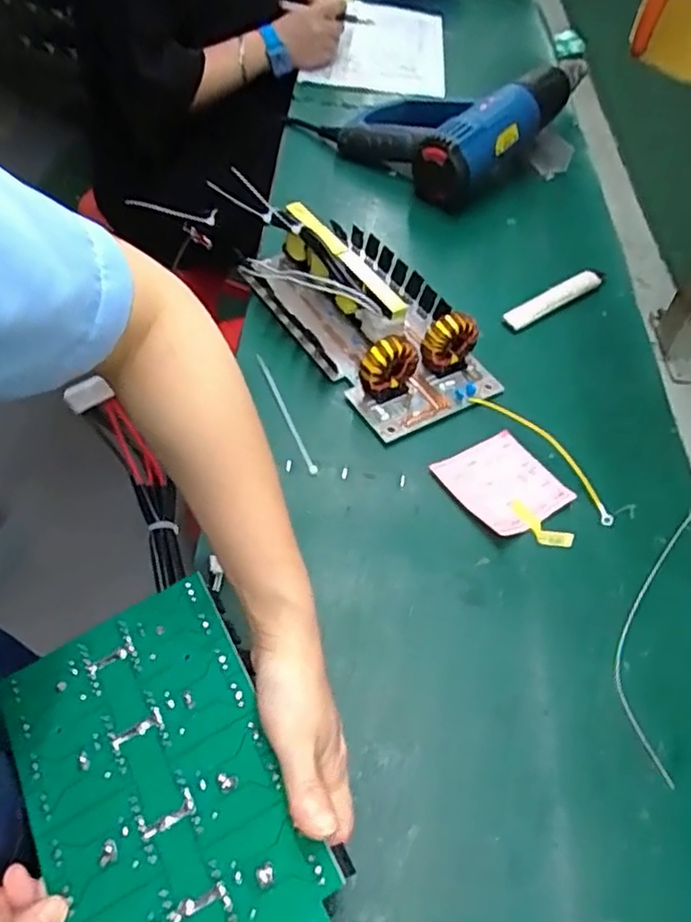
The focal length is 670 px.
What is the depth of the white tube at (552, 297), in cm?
67.6
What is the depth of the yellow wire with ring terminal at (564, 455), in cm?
55.1
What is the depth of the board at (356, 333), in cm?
61.8
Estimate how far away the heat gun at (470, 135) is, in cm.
81.4
